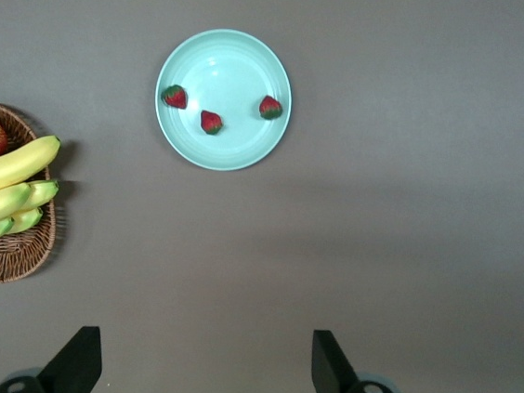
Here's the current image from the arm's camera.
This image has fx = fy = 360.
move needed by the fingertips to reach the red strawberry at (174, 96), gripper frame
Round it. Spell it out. left by seven centimetres / up by twenty centimetres / forward by thirty-seven centimetres
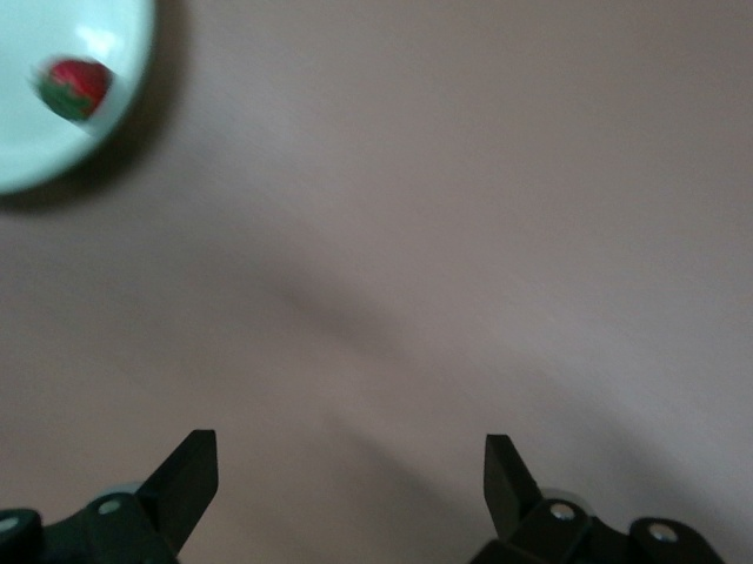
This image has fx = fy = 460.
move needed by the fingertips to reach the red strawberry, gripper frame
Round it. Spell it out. left by fourteen centimetres / up by sixteen centimetres / forward by eight centimetres
